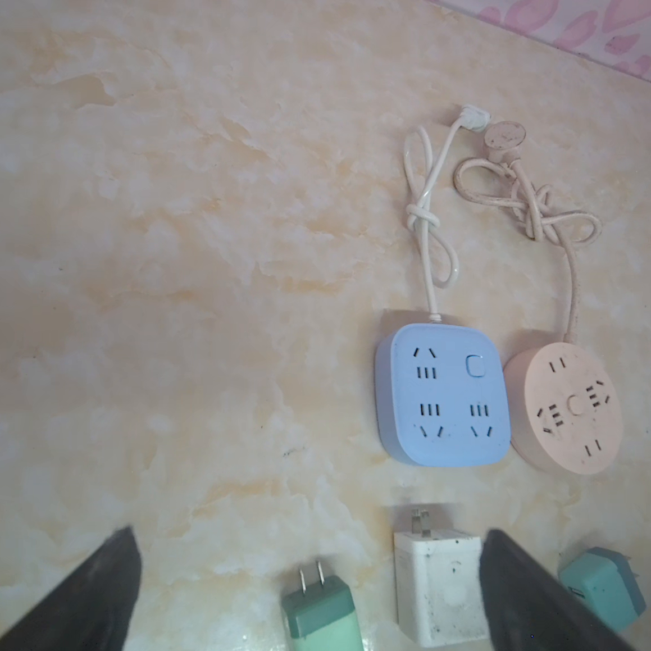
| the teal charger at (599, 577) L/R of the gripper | right |
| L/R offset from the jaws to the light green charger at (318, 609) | right: 0.009 m |
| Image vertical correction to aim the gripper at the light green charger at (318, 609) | down |
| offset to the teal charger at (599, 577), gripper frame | right: 0.221 m / down: 0.188 m / forward: 0.112 m |
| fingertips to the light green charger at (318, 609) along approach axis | 0.070 m |
